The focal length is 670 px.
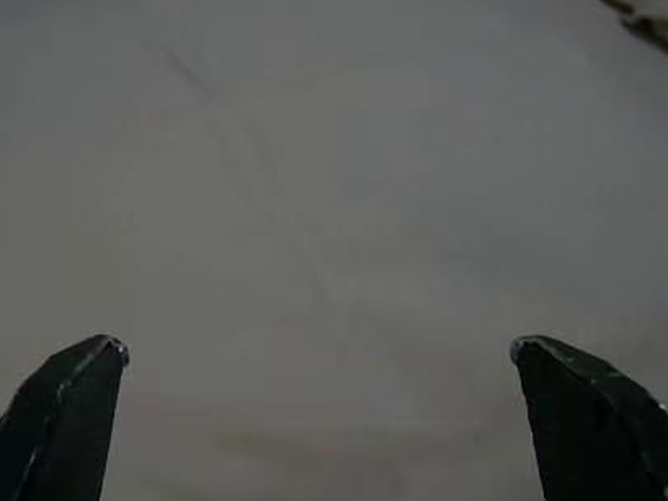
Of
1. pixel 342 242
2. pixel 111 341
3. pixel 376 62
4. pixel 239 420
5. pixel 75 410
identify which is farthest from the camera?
pixel 376 62

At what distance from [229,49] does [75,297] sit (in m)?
0.183

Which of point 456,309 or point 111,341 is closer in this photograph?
point 111,341

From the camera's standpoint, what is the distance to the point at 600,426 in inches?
3.36

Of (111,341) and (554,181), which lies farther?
(554,181)

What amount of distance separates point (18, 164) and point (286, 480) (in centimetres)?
18.8

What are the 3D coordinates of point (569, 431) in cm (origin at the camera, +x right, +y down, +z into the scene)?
(3.2, 2.5, 9.3)

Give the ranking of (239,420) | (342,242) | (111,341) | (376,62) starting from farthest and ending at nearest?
(376,62)
(342,242)
(239,420)
(111,341)

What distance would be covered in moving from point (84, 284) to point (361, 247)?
124mm

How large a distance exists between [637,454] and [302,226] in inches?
9.42

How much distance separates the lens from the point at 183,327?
26.7 cm

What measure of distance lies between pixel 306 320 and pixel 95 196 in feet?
0.363

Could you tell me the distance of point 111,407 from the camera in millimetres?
101

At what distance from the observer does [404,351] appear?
0.968 feet

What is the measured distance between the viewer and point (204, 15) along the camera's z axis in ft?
1.324

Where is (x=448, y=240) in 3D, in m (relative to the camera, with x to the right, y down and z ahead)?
(0.053, -0.004, 0.324)

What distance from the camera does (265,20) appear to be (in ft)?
1.337

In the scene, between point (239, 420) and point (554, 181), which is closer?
point (239, 420)

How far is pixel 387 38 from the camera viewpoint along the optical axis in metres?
0.412

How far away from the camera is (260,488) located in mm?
262

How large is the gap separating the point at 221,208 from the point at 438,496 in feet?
0.566

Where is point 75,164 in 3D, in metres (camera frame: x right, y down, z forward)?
(-0.121, -0.041, 0.305)

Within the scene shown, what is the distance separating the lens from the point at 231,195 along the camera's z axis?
310mm
